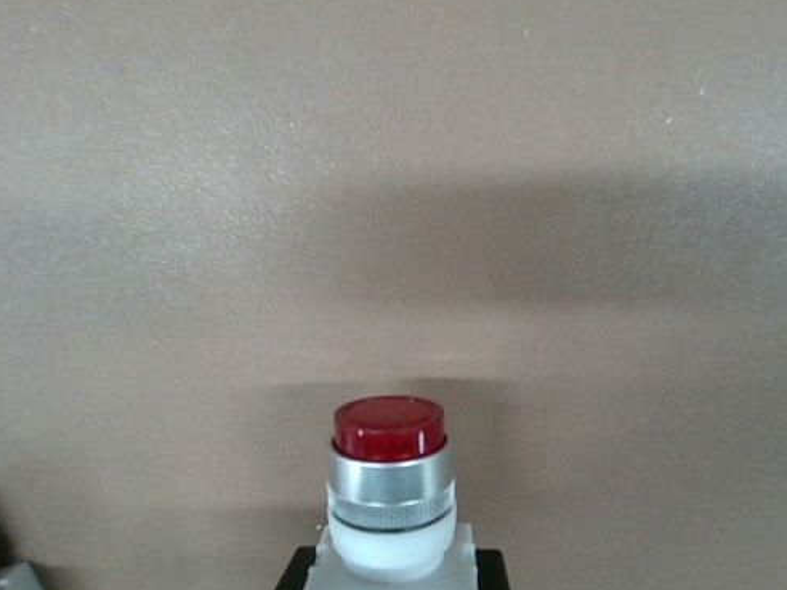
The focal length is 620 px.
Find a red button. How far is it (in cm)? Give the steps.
Pixel: (379, 428)
Endpoints: (335, 428), (443, 428)
Size in pixels = 443 - 335 = 108 px
True size: about 2.2 cm
Distance from the camera = focal length * true size / size in pixels = 620 * 2.2 / 108 = 12.6 cm
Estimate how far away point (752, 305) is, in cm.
16.0
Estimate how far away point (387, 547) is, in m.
0.126
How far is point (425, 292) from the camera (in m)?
0.158
